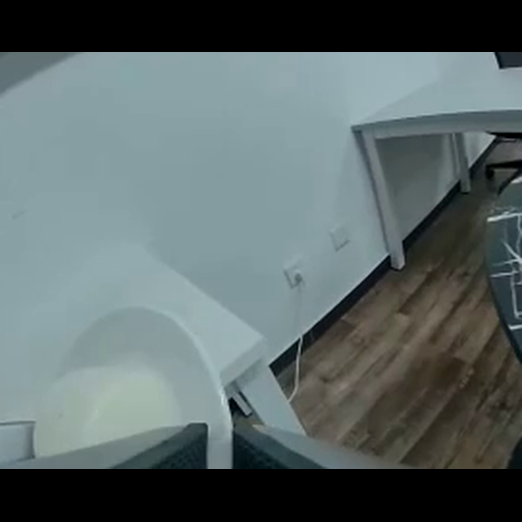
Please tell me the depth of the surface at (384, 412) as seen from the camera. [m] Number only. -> 0.876
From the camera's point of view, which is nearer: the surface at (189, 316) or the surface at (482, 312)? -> surface at (189, 316)
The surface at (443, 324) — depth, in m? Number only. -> 1.061
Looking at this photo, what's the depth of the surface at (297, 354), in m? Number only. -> 1.207
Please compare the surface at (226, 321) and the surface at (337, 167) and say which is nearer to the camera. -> surface at (226, 321)
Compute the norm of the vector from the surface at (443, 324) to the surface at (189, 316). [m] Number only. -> 1.064
